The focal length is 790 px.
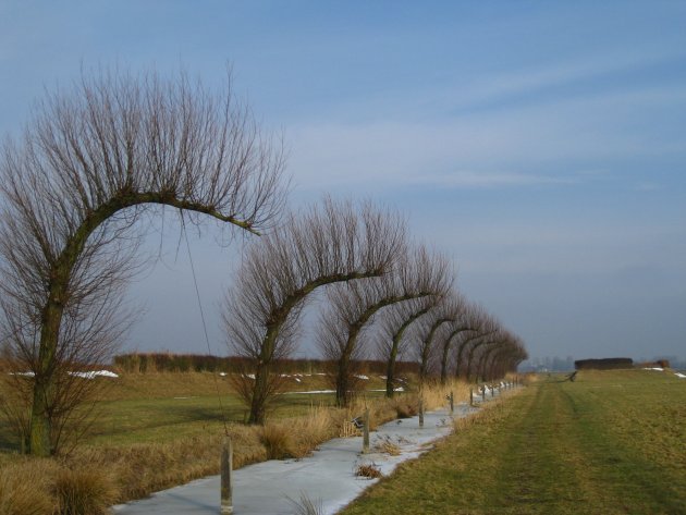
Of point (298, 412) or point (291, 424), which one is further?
point (298, 412)

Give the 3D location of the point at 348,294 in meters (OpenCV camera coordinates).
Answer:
(0.23, 1.43, 30.27)

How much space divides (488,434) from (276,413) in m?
7.37

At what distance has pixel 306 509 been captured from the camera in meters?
9.70

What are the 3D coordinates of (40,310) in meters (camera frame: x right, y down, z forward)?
(-4.55, 0.80, 11.84)

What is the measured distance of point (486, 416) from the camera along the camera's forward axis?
28.8 m

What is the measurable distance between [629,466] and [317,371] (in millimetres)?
46923

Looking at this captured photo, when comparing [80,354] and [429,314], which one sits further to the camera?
[429,314]

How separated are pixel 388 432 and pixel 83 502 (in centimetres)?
1416

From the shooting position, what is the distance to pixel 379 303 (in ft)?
101

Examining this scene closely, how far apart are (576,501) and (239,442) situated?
721cm

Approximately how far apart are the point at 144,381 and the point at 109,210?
3510cm

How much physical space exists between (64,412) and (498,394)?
4444 cm

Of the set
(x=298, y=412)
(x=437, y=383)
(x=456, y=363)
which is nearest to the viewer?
(x=298, y=412)

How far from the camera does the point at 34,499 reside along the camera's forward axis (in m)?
8.76

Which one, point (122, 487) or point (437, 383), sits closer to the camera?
point (122, 487)

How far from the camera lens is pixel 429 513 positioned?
10.4 m

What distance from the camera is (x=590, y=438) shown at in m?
20.8

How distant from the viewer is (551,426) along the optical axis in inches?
995

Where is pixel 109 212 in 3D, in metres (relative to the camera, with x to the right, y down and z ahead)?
(-3.56, -0.68, 11.98)

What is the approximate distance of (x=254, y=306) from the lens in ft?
73.1

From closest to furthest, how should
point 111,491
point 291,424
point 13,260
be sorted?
point 111,491
point 13,260
point 291,424

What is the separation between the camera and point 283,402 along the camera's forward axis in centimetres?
3409
